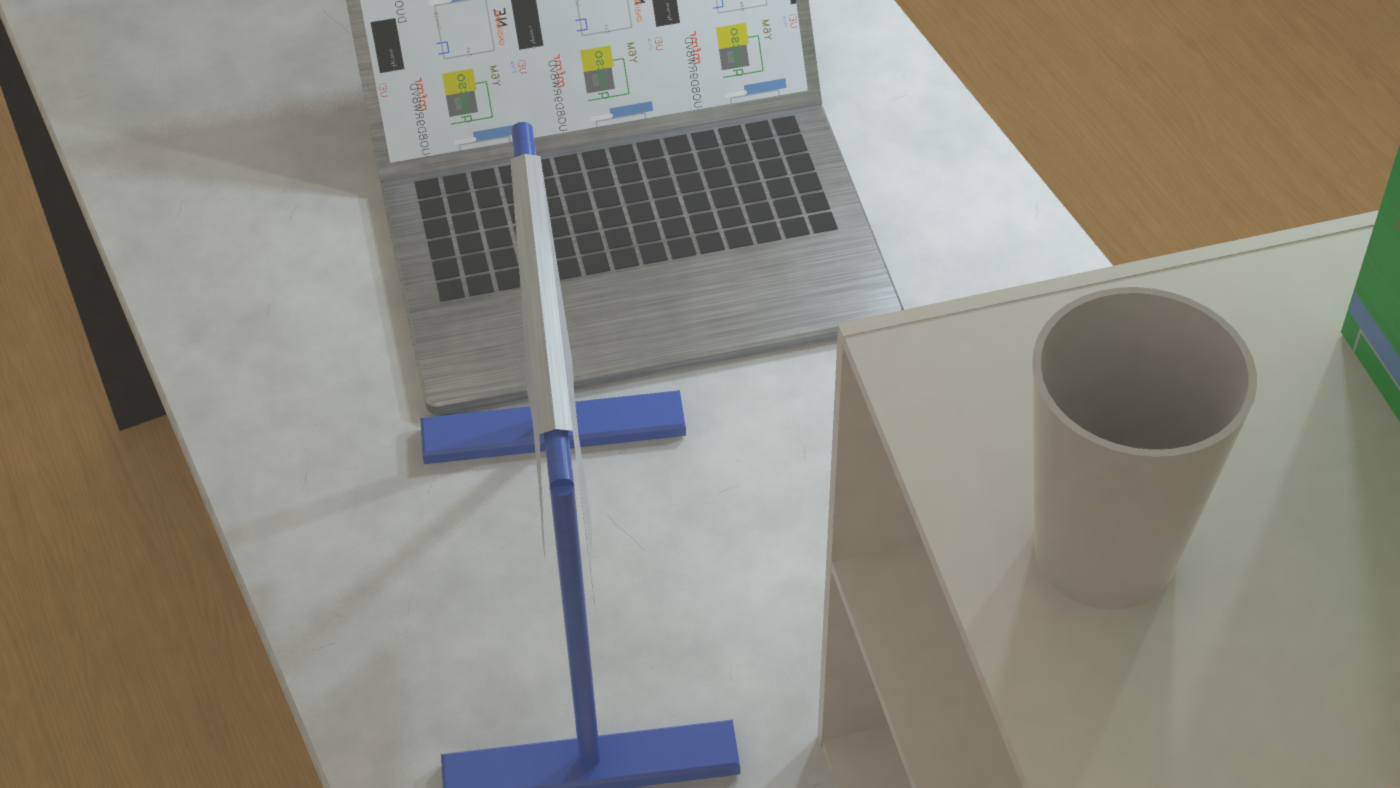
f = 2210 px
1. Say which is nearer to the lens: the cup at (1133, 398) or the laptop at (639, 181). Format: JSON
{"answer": "cup"}
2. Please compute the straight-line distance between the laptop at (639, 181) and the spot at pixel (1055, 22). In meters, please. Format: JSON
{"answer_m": 1.298}
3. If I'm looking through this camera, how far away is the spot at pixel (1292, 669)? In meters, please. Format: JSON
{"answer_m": 0.840}
